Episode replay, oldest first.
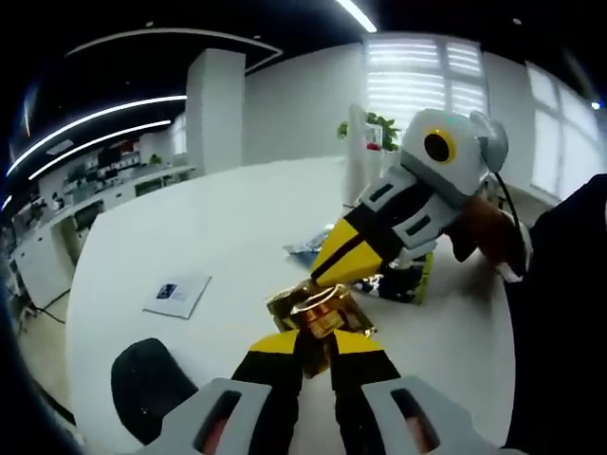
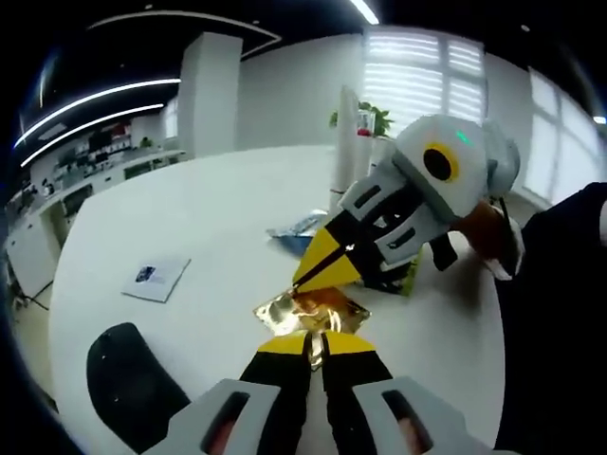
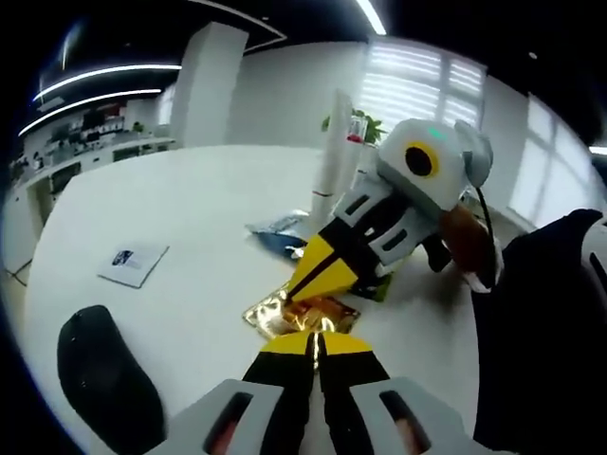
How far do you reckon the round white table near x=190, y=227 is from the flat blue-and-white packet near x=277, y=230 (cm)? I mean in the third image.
10.4
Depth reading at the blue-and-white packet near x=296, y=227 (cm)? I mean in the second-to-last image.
24.0
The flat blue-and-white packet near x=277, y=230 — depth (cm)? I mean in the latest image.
22.8
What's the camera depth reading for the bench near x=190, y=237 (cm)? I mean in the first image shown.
27.3
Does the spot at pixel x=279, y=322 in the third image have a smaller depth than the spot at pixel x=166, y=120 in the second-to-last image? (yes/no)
yes
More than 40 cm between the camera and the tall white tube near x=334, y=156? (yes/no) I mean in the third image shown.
no
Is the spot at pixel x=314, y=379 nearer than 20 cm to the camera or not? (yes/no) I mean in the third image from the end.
yes
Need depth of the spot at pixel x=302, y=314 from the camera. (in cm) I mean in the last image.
13.6
